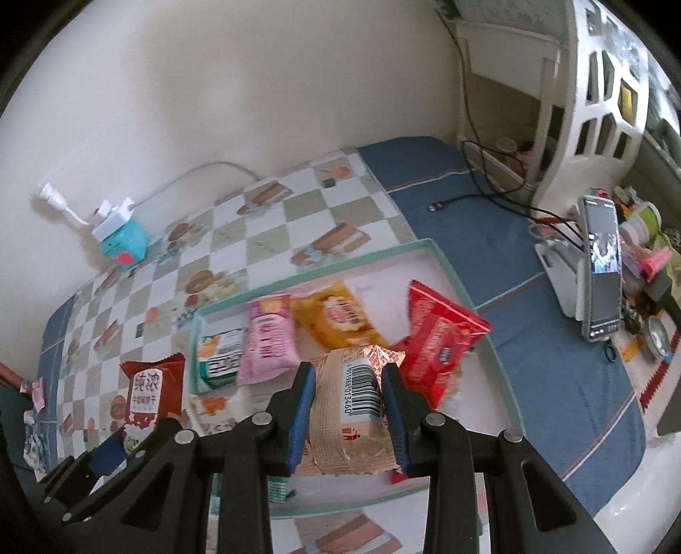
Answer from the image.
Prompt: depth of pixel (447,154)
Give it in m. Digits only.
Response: 0.409

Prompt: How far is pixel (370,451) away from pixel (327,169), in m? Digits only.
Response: 0.438

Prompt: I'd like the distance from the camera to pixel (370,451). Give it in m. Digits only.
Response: 0.093

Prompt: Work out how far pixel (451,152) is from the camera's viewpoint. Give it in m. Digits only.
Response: 0.411

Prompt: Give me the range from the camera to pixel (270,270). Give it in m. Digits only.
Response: 0.324

